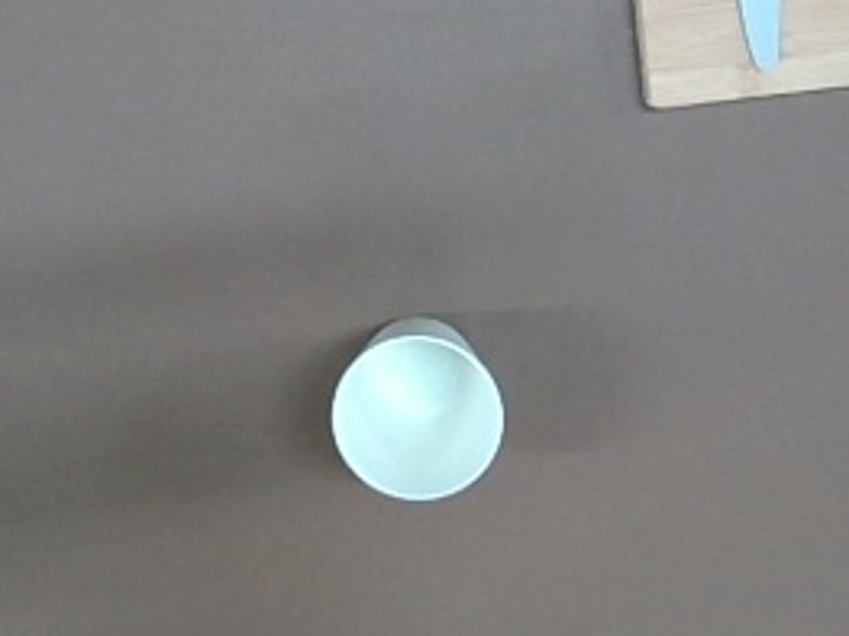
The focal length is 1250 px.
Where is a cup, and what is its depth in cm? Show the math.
Pixel: (414, 401)
Edge pixels: (358, 355), (479, 476)
Size in the image = √((479 − 358)² + (476 − 355)²) = 171 px
True size ≈ 7.7 cm
Depth = focal length × true size / size in the image = 1250 × 7.7 / 171 = 56.3 cm
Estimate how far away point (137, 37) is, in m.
0.61
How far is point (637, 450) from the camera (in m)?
0.65
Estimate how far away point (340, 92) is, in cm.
61.4
